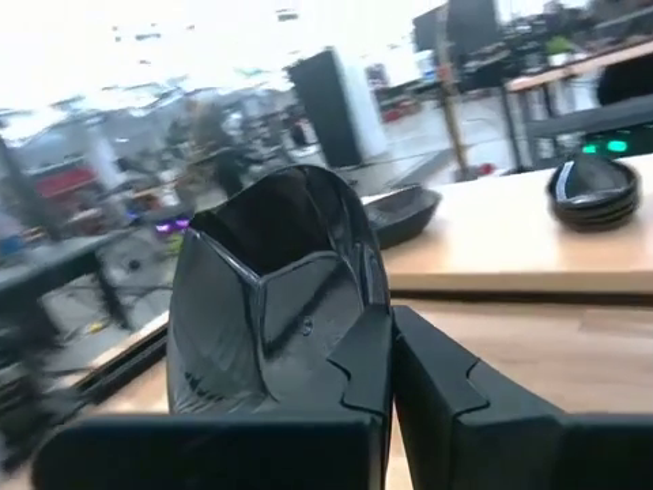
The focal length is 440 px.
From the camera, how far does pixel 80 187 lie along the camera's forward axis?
382.1 centimetres

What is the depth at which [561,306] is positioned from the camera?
0.43m

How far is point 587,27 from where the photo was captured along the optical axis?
2512 mm

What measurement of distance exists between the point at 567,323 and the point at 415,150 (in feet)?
11.65

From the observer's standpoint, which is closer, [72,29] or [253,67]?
[72,29]

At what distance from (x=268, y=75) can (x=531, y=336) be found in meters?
4.36

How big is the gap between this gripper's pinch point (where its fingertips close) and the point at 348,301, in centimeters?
1.7

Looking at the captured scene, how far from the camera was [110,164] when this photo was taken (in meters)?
3.92

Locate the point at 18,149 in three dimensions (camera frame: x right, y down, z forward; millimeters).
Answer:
(-2457, -767, 3621)

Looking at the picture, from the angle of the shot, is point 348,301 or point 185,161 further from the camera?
point 185,161

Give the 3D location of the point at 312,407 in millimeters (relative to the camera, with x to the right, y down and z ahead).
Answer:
(-2, 22, 59)

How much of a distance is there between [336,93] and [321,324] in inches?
139.26

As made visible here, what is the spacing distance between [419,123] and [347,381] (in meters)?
3.89

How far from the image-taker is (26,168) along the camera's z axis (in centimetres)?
364.0

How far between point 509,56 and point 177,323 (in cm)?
323.3

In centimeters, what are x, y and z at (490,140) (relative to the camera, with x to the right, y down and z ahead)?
(121.9, -77.2, 320.4)

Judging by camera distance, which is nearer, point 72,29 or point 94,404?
point 94,404

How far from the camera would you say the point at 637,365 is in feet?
1.09

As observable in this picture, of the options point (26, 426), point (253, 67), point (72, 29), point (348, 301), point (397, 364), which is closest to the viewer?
point (397, 364)

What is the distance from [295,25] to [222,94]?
1.02m

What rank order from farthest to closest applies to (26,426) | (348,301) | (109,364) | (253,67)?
(253,67) > (109,364) > (26,426) > (348,301)

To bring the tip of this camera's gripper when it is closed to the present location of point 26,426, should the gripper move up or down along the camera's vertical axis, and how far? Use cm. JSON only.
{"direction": "down", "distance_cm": 20.0}

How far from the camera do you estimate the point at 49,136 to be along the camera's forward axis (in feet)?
12.21

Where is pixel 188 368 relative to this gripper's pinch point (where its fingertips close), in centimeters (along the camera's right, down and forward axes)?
(-5.9, 1.9, 3.1)

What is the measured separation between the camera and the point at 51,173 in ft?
12.21

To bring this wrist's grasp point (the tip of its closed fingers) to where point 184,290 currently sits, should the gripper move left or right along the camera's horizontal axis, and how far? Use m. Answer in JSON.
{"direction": "left", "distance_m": 0.061}

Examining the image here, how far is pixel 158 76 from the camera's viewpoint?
13.202 feet
